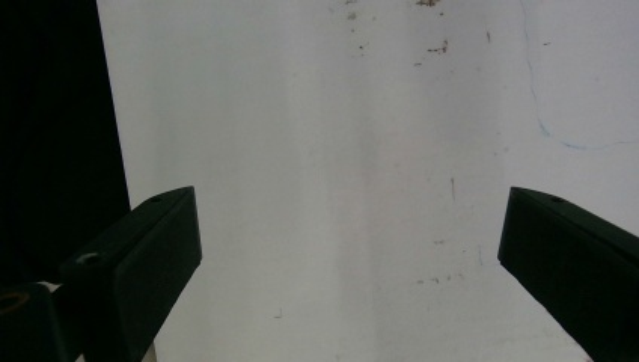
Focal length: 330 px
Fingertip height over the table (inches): 5
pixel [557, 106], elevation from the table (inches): 0
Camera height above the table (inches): 9
